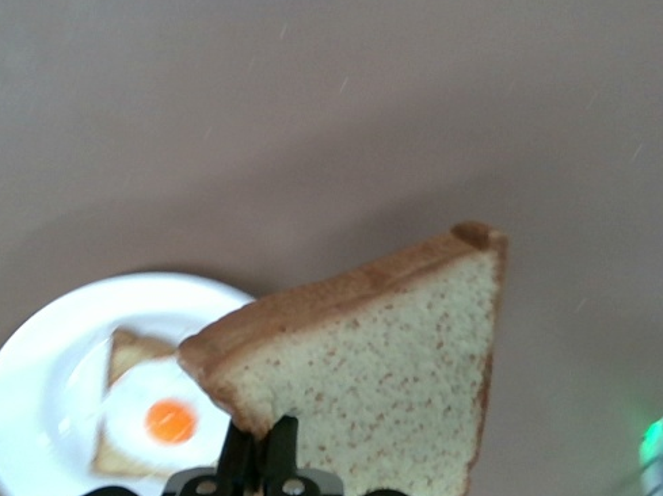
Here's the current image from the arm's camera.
Prompt: What is the direct line distance between the spot at (38, 361) and the spot at (368, 277) in millimeters? Answer in a sentence.
Response: They're about 263 mm apart.

Prompt: What is the direct line distance between the spot at (206, 256) and the spot at (425, 381) in millimeters? Answer in a sentence.
Response: They're about 214 mm apart.

Prompt: What is the direct line distance between the spot at (407, 210) and the spot at (94, 4) in millimeters? Answer in a sentence.
Response: They're about 237 mm apart.

Prompt: ok so the spot at (407, 210) and the spot at (94, 4), which one is further away from the camera in this shot
Tell me briefly.
Response: the spot at (407, 210)

